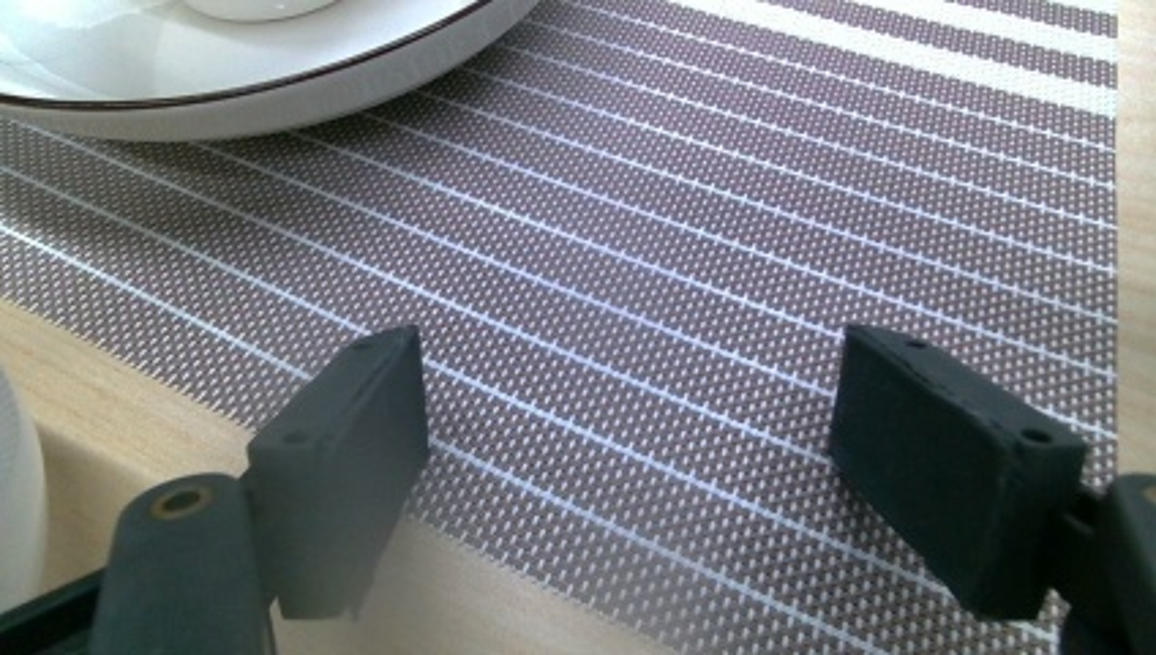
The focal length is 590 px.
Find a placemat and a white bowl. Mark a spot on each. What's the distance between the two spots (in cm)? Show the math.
Placemat: at (704, 178), depth ~ 13.6 cm
White bowl: at (121, 69), depth ~ 14.5 cm
Gap across the image ~ 14.5 cm
Depth gap = 14.5 - 13.6 = 0.9 cm
Straight-line distance = sqrt(gap across the image**2 + depth gap**2) = sqrt(14.5**2 + 0.9**2) = 14.5 cm
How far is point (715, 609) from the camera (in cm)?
9.2
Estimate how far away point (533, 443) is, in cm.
10.6
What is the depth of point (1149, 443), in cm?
10.4
